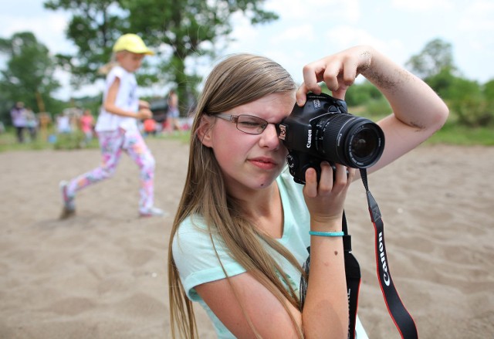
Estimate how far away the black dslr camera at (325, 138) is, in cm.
92.6
